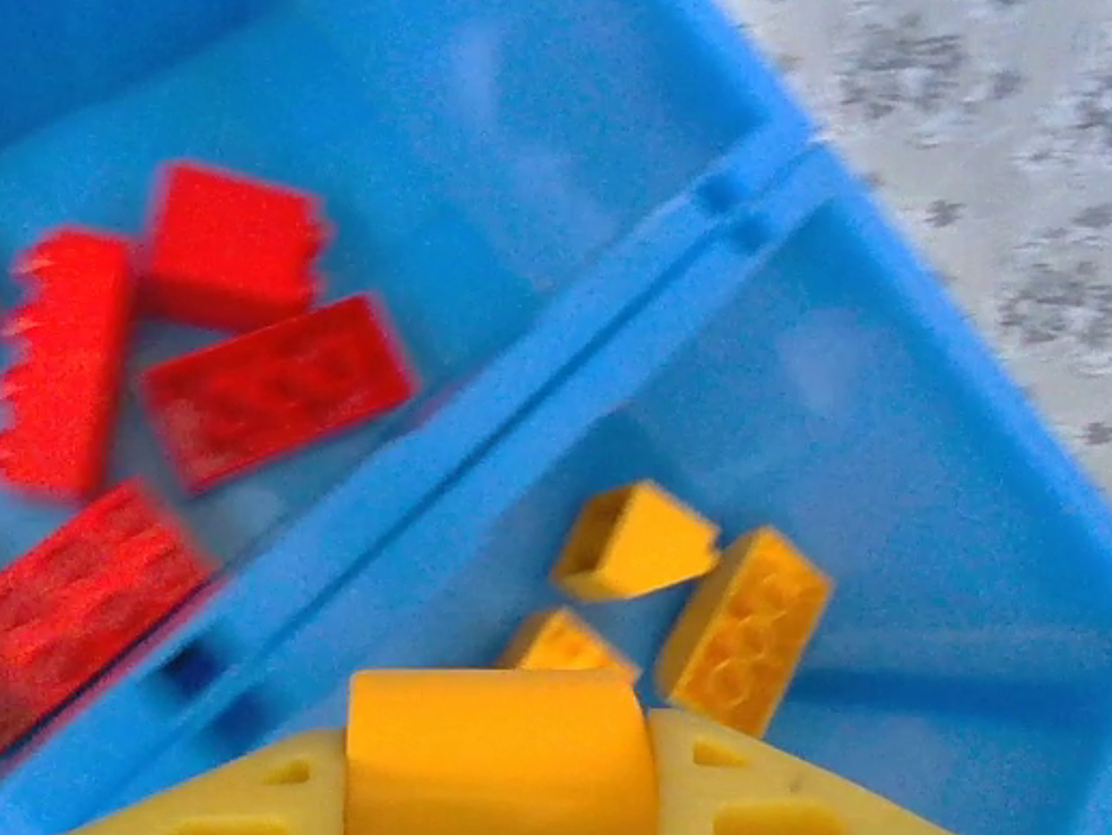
Input: Suppose someone insists the orange-yellow brick at pixel (x=501, y=760) is not closer to the camera than the red bricks. Are they wrong or right?
Output: wrong
Input: After the wrist spins the camera half a turn around its viewing axis, where would the orange-yellow brick at pixel (x=501, y=760) be relative to the red bricks: right or left?
Output: left
Input: Suppose the picture is reflected across a vertical line. Would the red bricks then sit to the left or right of the orange-yellow brick at pixel (x=501, y=760)?
Output: right
Input: Once the picture is rotated 180 degrees, which would have the larger top-origin y pixel value, the red bricks or the orange-yellow brick at pixel (x=501, y=760)?
Output: the red bricks
